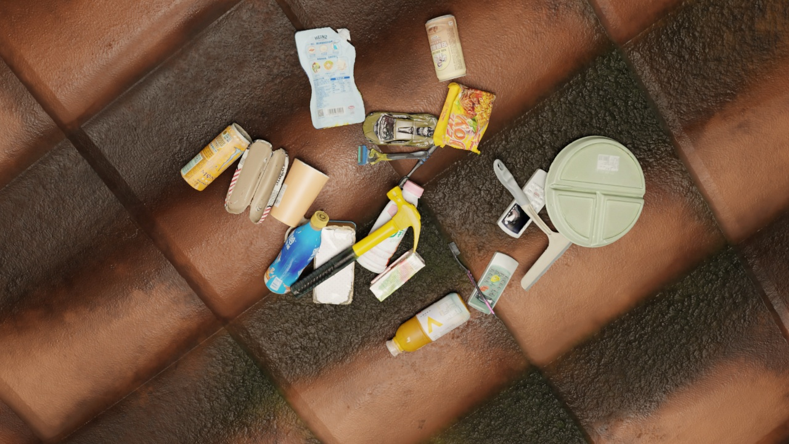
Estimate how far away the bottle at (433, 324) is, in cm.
120.7
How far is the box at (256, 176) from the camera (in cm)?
112.7
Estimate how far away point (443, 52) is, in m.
1.065
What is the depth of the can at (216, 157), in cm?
112.3
